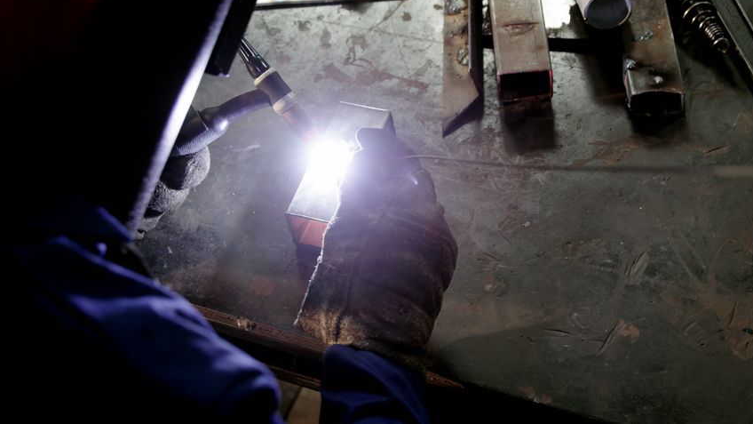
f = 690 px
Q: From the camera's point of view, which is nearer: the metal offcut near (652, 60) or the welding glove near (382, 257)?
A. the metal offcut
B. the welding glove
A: B.
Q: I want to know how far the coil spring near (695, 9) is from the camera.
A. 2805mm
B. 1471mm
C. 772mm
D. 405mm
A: C.
